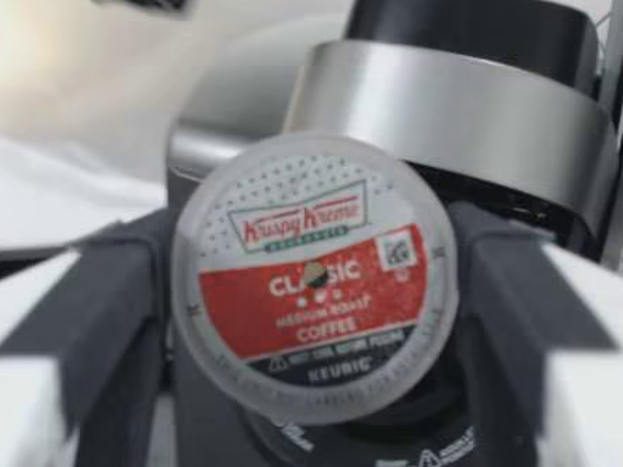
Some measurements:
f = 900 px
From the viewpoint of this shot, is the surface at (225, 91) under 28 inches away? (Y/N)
Y.
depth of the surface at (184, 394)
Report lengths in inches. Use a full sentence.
Along the camera's viewing axis, the surface at (184, 394) is 16.2 inches out.
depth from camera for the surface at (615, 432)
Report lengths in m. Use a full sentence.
Along the camera's viewing axis, the surface at (615, 432) is 0.062 meters out.
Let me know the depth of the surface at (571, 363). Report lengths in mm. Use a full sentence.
The depth of the surface at (571, 363) is 69 millimeters.
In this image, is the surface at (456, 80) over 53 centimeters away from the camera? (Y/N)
N.
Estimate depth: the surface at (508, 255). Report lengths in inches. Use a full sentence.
The z-distance from the camera to the surface at (508, 255) is 3.8 inches.
